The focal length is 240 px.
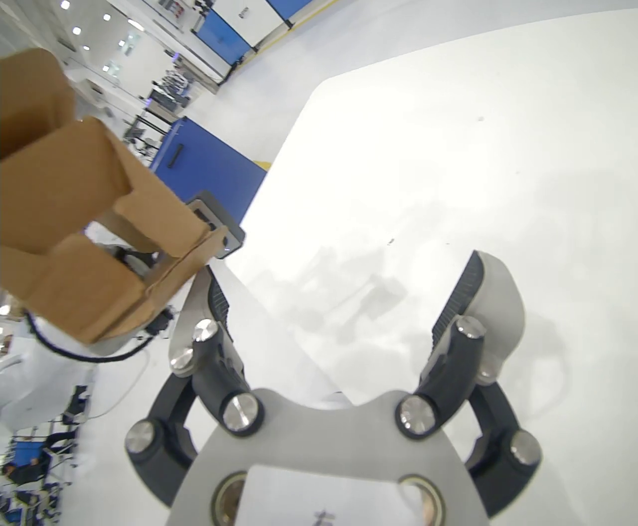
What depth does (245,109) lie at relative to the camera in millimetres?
3564

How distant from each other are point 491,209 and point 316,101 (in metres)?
0.571

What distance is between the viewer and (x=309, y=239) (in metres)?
0.457

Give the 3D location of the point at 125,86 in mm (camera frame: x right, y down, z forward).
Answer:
(-4293, -3518, 4715)

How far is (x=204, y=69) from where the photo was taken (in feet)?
15.599

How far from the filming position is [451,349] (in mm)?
67

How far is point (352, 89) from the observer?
559 millimetres

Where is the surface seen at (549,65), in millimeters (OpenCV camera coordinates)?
(288, -241, 286)

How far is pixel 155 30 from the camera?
407.9 centimetres

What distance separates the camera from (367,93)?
515 mm

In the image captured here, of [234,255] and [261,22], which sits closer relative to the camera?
[234,255]

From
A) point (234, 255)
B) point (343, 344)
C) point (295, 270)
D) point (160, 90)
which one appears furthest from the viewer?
point (160, 90)

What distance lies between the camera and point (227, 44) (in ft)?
14.820

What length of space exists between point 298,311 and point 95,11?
24.136ft

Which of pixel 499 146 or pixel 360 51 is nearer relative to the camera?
pixel 499 146

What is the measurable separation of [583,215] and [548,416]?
0.605 feet

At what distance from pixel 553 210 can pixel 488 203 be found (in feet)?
0.196

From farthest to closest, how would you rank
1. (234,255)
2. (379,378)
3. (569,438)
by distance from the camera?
(234,255) → (379,378) → (569,438)

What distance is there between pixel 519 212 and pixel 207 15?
617.5 centimetres

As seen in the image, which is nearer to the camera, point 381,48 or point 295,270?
point 295,270

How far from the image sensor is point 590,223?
211mm

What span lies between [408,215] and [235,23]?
578.8cm

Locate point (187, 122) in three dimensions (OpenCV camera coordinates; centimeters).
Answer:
(-72.8, -67.8, 121.6)
